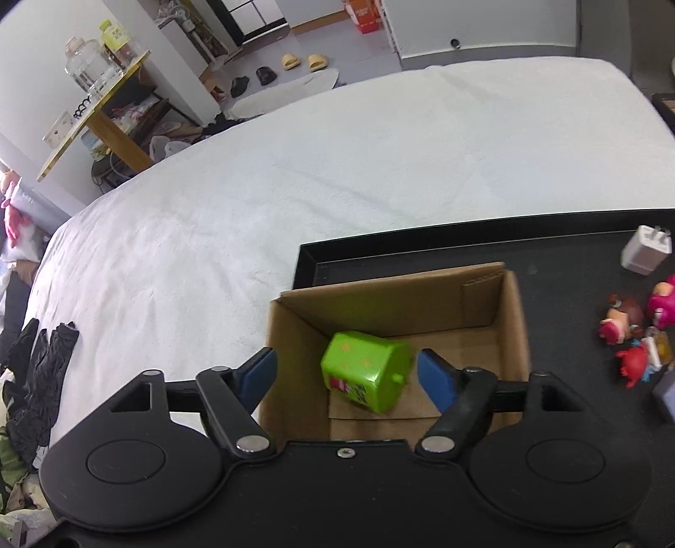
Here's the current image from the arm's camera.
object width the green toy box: 2.4 inches
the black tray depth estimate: 9.1 inches
